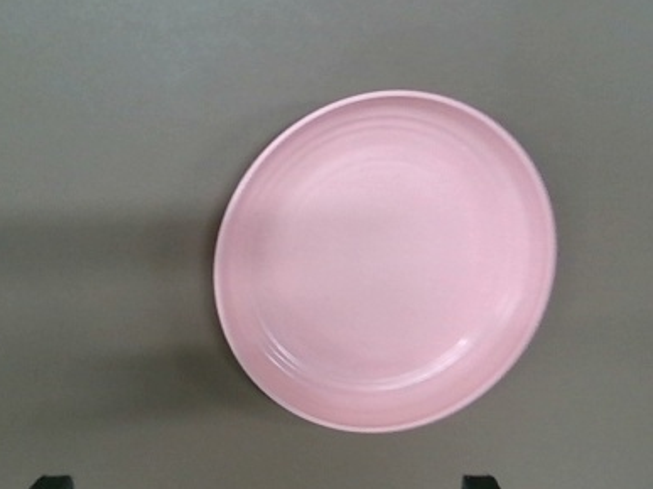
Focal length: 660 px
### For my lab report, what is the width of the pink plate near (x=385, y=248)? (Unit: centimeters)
19.9 cm

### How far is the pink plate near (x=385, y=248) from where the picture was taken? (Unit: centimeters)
38.3 cm

